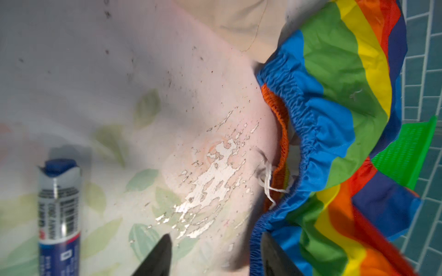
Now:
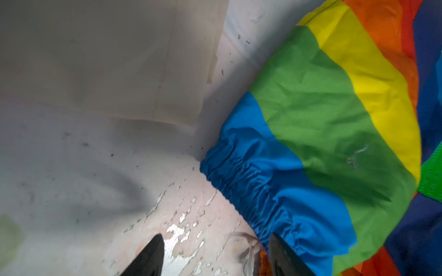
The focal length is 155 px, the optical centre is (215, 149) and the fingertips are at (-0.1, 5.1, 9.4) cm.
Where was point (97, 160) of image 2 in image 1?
[204, 72]
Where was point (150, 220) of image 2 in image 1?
[221, 129]
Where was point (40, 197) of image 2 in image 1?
[173, 85]
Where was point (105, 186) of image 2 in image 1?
[204, 92]
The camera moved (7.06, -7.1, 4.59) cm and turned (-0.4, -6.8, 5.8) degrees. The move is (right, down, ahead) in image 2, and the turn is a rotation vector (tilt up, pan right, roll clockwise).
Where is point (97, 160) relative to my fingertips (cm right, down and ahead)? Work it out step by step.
Match in image 1: (204, 72)
Lens distortion: small
Corrected for the turn = (204, 72) rotated by (0.4, 6.8, -5.8) degrees = (215, 72)
Shift in x = 215 − 97 = 118 px
Pixels from centre = 215 − 215 = 0 px
Depth = (focal length × move right − pixels from centre × move ahead) ÷ shift = (155 × 7.06 − 0 × 4.59) ÷ 118 = (1094.3 − 0) ÷ 118 = 1094.3 ÷ 118 = 9.3 cm
Right of the camera = (x − centre x) × depth ÷ focal length = (97 − 215) × 9.3 ÷ 155 = -7.1 cm
Down from the camera = (y − centre y) × depth ÷ focal length = (160 − 149) × 9.3 ÷ 155 = 0.7 cm
Offset = (right, down, depth) − fingertips = (-7.1, 0.7, 9.3) − (-0.1, 5.1, 9.4) = (-7.0, -4.4, -0.1) cm
Between the fingers? no
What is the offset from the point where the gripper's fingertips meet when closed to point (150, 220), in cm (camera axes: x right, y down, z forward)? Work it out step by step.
Match in image 1: (221, 129)
Lens distortion: small
Corrected for the turn = (221, 129) rotated by (0.4, 6.8, -5.8) degrees = (237, 126)
Shift in y = 126 − 220 = -94 px
Pixels from centre = 126 − 149 = -23 px
Depth = (focal length × move down − pixels from centre × move ahead) ÷ shift = (155 × (-7.1) − (-23) × 4.59) ÷ (-94) = (-1100.5 − (-105.57)) ÷ (-94) = -994.93 ÷ (-94) = 10.6 cm
Right of the camera ≈ -4.4 cm
Down from the camera ≈ 4.5 cm
Offset = (right, down, depth) − fingertips = (-4.4, 4.5, 10.6) − (-0.1, 5.1, 9.4) = (-4.3, -0.6, 1.2) cm
Between the fingers? maybe
